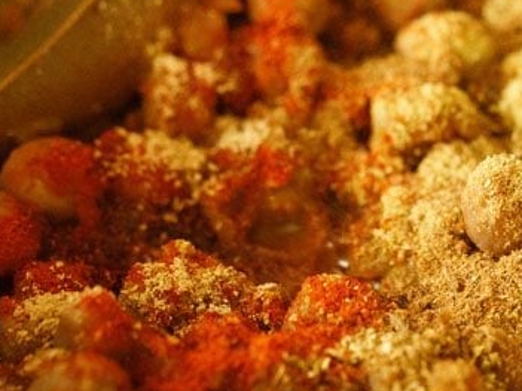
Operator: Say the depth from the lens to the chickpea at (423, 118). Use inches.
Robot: 7.7 inches.
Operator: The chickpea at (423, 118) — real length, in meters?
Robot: 0.012 meters.
